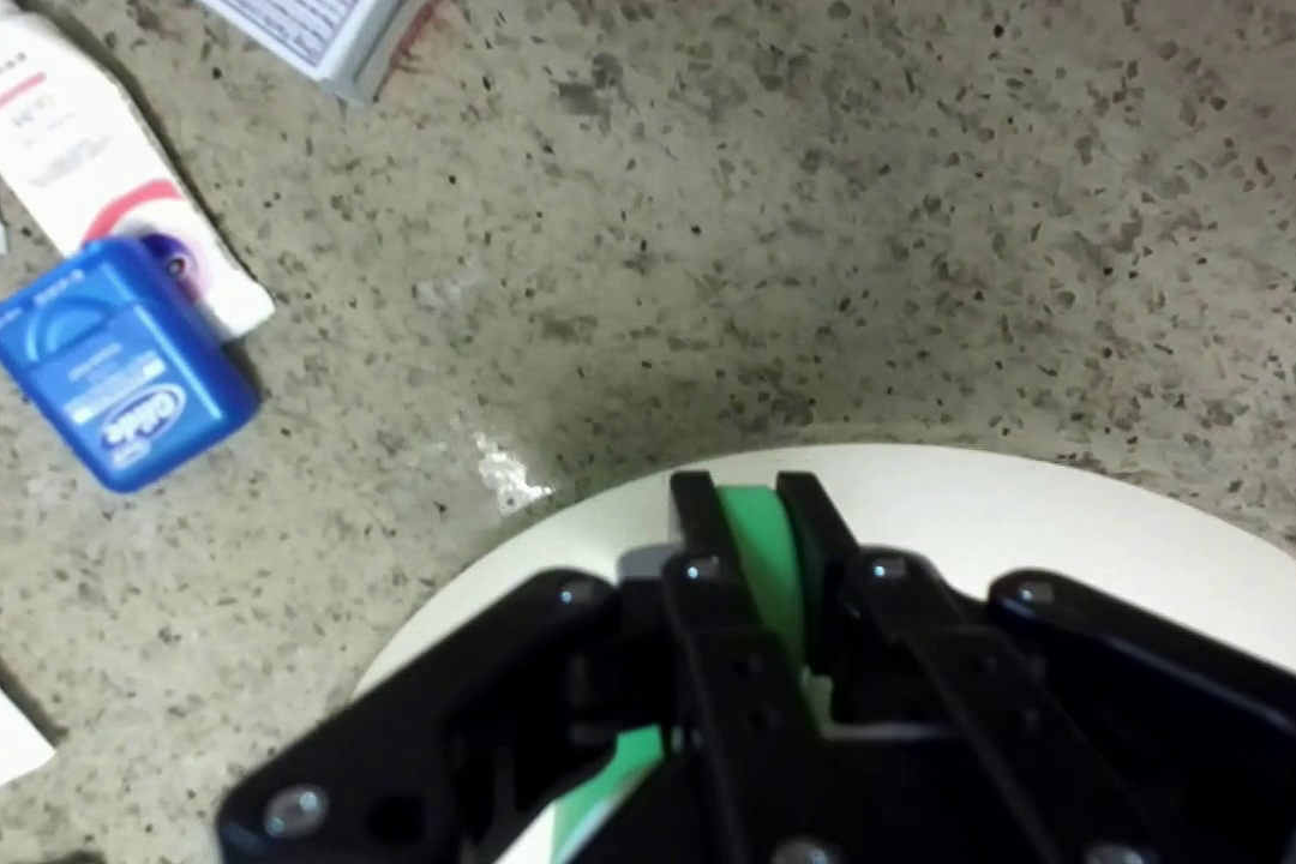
Prompt: Compared to 2 centimetres, is the blue box wider?
a) No
b) Yes
Response: b

